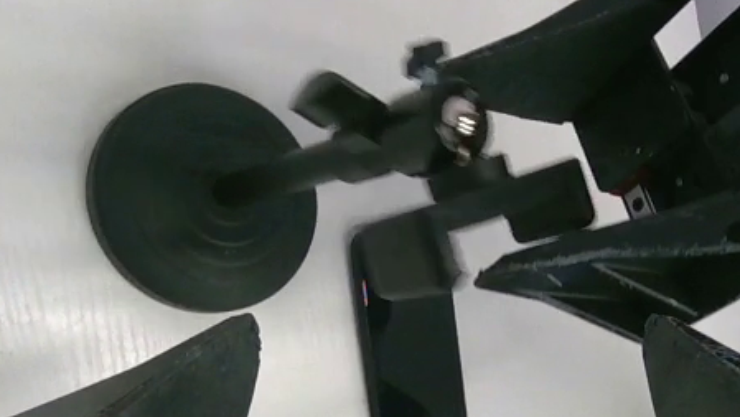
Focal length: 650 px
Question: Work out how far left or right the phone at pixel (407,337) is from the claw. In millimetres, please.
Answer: 28 millimetres to the left

